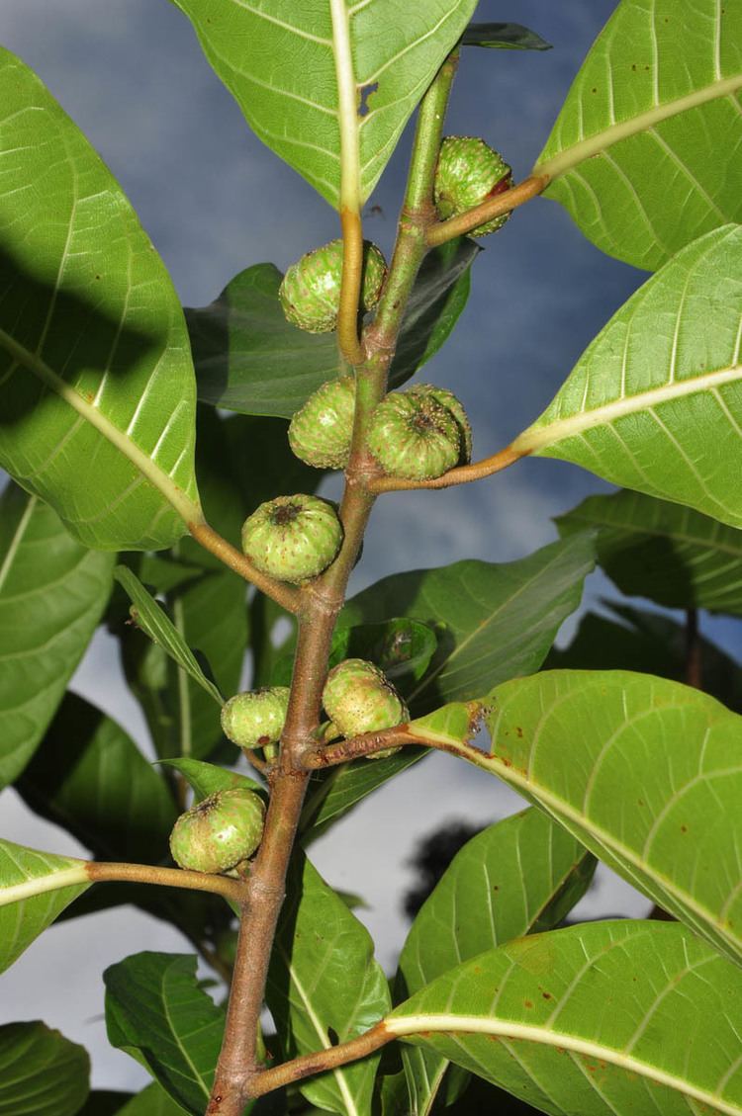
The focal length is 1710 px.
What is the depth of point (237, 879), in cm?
28.1
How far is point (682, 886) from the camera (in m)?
0.25
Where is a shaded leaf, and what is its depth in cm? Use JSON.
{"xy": [100, 787], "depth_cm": 41.4}
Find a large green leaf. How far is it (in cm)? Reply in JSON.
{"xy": [468, 643], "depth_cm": 35.2}
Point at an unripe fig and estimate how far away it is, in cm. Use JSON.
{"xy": [324, 286], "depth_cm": 26.8}
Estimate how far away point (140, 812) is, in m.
0.42
